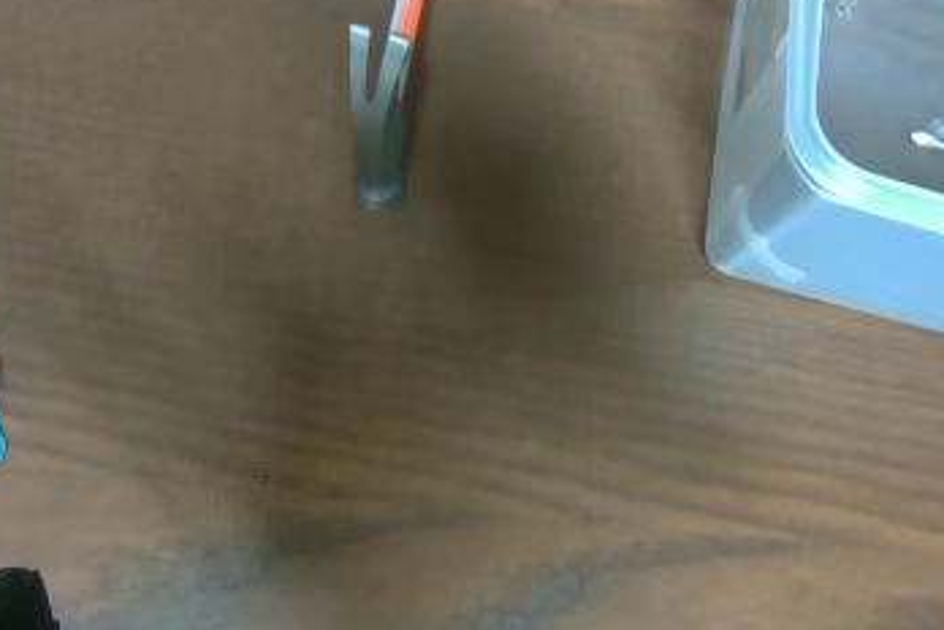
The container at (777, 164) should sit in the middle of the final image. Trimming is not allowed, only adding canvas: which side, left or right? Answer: right
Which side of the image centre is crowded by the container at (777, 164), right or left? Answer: right
